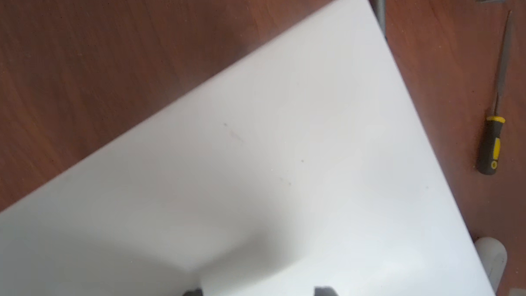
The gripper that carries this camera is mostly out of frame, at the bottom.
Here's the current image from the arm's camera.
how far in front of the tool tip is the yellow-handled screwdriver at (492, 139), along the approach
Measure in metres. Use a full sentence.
The approach depth from the fingertips to the yellow-handled screwdriver at (492, 139) is about 0.224 metres.
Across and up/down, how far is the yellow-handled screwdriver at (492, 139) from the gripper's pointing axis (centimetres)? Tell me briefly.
You'd move 25.8 centimetres to the right and 7.0 centimetres down.
